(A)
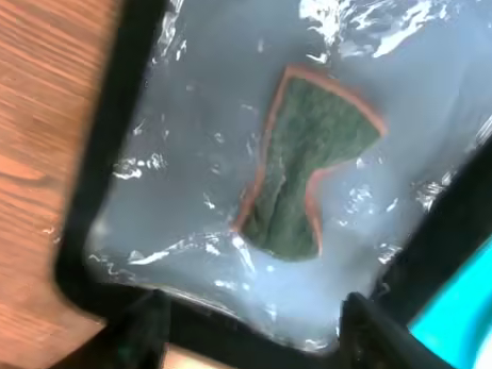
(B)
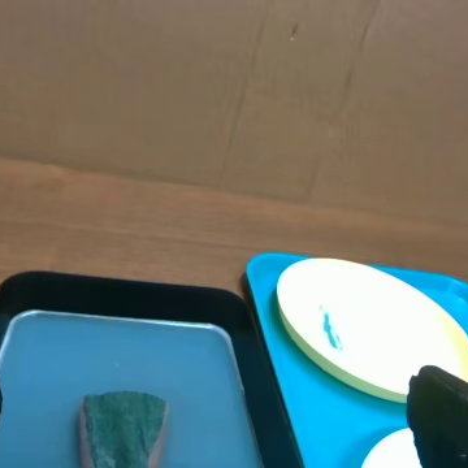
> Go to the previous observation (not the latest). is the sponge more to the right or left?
Right
